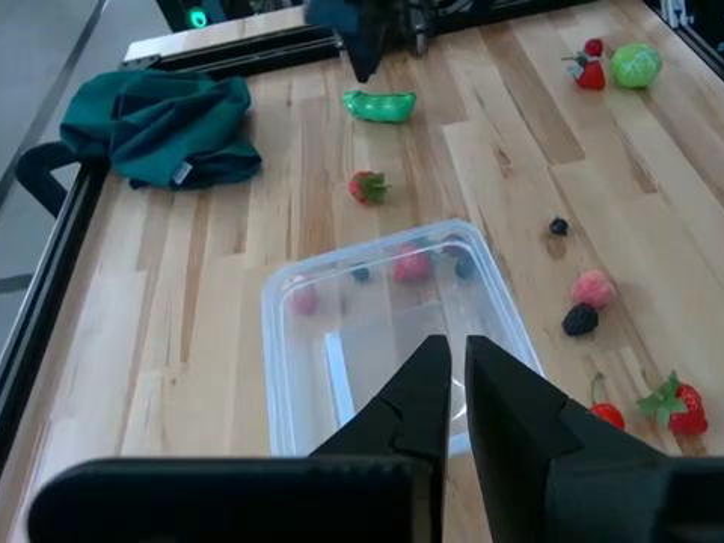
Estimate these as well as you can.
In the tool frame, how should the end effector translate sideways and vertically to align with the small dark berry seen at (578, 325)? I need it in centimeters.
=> 11.1 centimeters to the right, then 10.8 centimeters down
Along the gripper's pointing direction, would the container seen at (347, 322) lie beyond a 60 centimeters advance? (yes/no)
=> No
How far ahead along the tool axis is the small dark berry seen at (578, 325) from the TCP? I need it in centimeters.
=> 24.3 centimeters
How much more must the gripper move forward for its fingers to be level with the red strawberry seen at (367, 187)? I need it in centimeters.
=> 39.9 centimeters
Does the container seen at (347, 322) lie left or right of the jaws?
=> Left
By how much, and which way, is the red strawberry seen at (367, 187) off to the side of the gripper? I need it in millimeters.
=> 65 millimeters to the left
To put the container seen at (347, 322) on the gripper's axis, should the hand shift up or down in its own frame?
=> Down
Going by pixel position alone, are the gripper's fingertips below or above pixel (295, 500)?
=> Above
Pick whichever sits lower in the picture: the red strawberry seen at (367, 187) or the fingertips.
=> The fingertips
